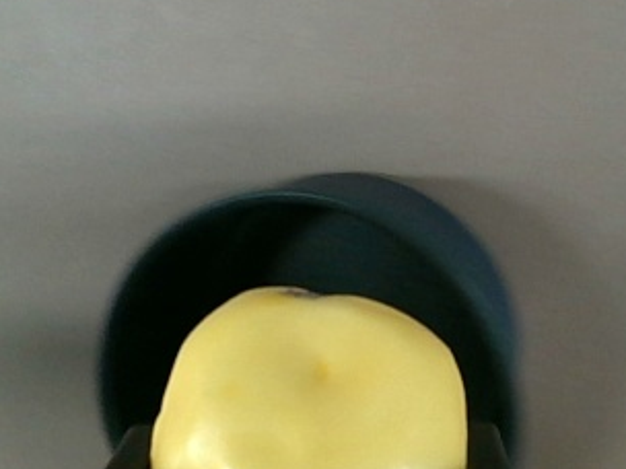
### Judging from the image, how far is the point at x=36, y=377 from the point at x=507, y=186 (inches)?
10.9

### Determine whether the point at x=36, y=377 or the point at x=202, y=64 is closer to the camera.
point at x=202, y=64

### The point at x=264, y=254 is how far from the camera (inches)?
15.1

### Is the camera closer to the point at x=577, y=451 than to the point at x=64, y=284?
Yes

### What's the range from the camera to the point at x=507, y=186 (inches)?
13.6

